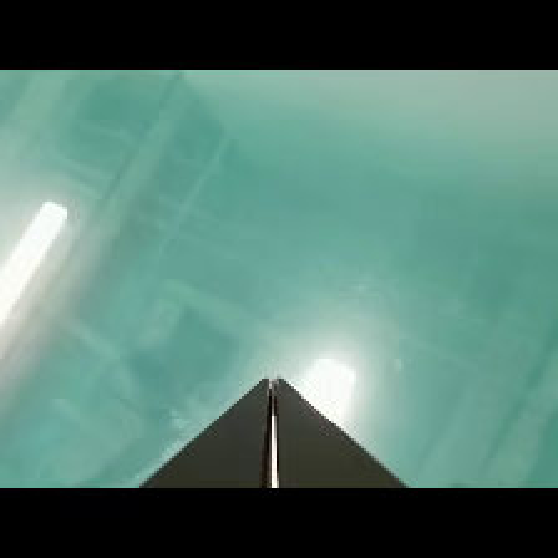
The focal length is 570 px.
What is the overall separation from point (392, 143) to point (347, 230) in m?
0.08

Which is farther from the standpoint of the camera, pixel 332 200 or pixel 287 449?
pixel 332 200

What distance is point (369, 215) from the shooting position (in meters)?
0.46

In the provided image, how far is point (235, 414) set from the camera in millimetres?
141

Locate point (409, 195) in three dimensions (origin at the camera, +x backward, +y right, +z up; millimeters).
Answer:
(-447, 131, 90)

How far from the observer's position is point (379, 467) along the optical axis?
114 mm

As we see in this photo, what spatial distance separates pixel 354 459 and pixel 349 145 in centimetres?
40.6

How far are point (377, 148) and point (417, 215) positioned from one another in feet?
0.23

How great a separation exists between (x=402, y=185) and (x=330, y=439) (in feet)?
1.20

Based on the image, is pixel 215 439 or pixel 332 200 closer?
pixel 215 439

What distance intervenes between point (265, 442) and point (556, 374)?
32.6 cm

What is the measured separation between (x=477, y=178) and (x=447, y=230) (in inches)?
1.81

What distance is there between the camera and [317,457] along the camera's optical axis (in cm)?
11.8

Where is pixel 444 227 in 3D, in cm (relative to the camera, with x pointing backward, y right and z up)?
(-42.9, 15.2, 6.2)

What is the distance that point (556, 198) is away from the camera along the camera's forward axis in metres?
0.40

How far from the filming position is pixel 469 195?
1.406ft

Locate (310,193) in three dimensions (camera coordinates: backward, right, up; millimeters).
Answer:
(-480, 57, 99)

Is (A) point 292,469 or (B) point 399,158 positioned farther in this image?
(B) point 399,158

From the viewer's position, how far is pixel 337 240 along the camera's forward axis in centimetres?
45.9

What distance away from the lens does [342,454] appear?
0.387 feet

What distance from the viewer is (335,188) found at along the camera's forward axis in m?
0.47
